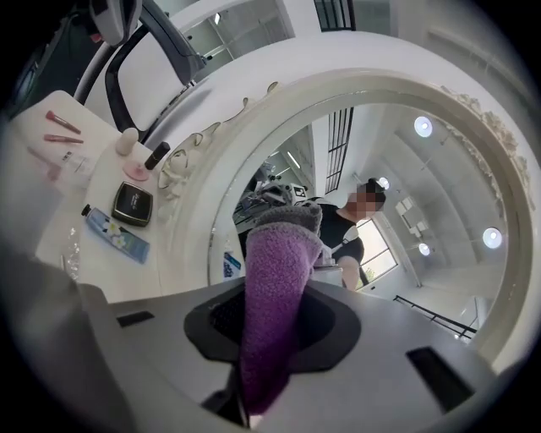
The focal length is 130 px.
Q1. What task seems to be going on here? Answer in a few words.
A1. Wiping a mirror with a cloth

Q2. please estimate depth for the point at (230, 296)
A2. 6.9 cm.

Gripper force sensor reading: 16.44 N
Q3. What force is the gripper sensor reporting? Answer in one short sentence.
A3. The gripper sensor is reporting 16.44 N.

Q4. For this image, is the camera closer to the point at (188, 183) or not, when compared with the cloth at (278, 280)?
A4. No.

Q5. Please report the distance between the lens and the point at (222, 212).
A5. 16.7 cm.

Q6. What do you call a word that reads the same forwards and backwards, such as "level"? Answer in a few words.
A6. A palindrome

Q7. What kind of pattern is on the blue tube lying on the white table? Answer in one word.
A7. Floral

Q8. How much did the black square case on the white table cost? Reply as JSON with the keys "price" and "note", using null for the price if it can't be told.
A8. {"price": null, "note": "The price can't be told from the photo."}

